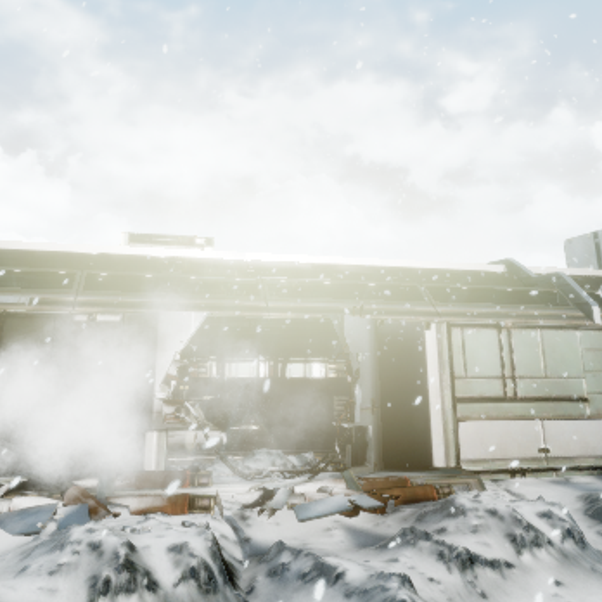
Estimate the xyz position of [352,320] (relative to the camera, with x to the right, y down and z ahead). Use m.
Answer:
(0.88, 0.31, 10.24)

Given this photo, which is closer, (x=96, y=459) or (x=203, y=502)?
(x=203, y=502)

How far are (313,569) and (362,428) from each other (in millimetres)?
4333

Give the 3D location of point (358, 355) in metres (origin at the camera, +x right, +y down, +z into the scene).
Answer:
(0.99, 0.91, 10.13)

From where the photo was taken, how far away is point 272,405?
18660mm

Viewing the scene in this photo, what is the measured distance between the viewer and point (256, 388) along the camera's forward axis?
1869cm

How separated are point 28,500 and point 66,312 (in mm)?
2952

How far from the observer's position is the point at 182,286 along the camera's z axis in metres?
15.2

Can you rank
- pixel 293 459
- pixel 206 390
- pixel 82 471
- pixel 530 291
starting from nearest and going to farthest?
1. pixel 82 471
2. pixel 293 459
3. pixel 530 291
4. pixel 206 390

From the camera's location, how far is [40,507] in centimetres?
792

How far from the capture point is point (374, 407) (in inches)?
421

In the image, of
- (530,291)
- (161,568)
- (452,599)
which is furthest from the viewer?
(530,291)

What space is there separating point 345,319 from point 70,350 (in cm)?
486

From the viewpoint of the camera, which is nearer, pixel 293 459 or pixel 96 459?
pixel 96 459

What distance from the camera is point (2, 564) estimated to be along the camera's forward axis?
6.29 m

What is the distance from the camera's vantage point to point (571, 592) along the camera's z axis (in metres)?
6.92

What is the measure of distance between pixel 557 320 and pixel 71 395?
993 centimetres

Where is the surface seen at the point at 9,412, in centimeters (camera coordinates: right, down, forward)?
(-478, 179, 907)

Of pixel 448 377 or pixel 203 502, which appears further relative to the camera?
pixel 448 377

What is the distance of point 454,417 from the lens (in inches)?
446

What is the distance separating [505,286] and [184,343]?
7.75 metres

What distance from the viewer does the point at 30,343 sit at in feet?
30.3

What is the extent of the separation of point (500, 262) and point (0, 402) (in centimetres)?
1268
